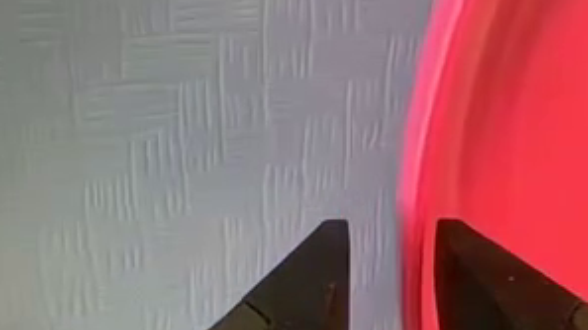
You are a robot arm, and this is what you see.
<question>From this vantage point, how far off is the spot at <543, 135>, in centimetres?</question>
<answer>12.7 cm</answer>
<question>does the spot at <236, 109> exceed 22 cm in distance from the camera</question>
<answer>No</answer>
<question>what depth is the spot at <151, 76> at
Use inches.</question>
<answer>4.5 in</answer>
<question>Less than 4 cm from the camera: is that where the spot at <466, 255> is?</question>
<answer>No</answer>
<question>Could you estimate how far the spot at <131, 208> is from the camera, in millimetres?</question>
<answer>122 mm</answer>
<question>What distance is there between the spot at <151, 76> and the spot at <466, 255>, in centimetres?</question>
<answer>6.2 cm</answer>
